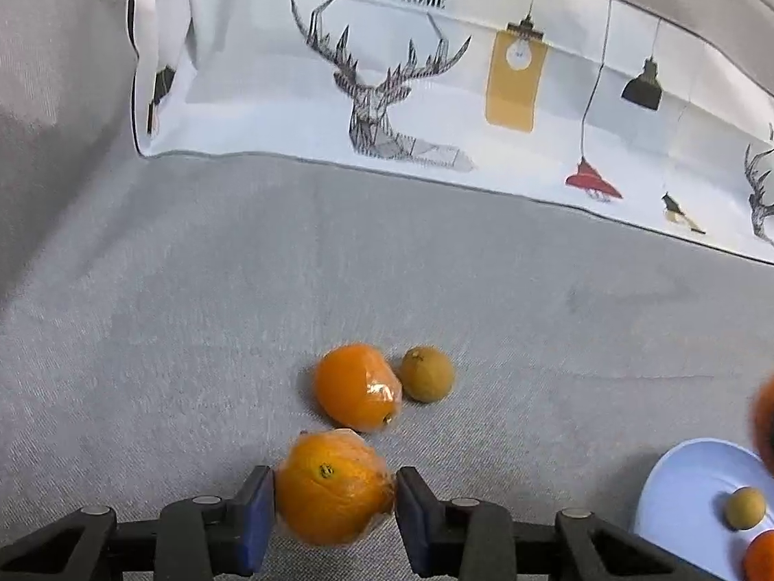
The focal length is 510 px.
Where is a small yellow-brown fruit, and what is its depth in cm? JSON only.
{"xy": [426, 373], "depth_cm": 24.3}
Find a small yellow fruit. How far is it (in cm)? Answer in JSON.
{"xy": [744, 507], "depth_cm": 21.8}
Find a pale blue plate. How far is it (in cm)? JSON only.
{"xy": [674, 479], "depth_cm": 23.2}
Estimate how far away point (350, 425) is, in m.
0.22
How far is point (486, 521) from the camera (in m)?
0.10
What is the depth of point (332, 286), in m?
0.30
